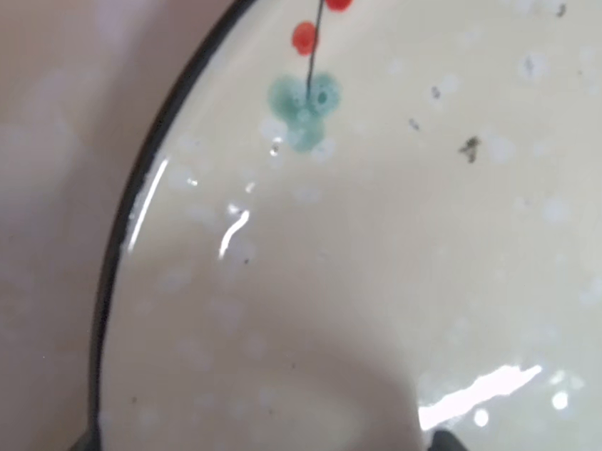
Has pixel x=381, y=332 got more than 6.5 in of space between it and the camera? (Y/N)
N.
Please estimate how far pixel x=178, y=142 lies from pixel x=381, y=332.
5.3 cm.
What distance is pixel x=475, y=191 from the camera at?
10.0 cm.
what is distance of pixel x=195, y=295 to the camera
8.8 cm.
